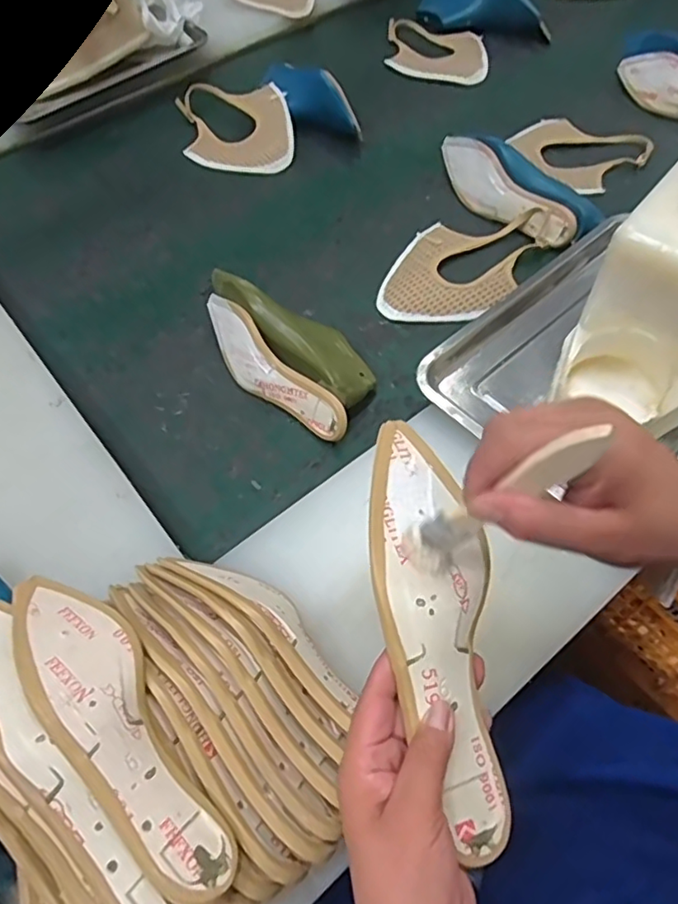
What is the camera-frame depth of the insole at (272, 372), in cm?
66.4
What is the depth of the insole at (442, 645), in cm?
34.0
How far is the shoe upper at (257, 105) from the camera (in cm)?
95.6
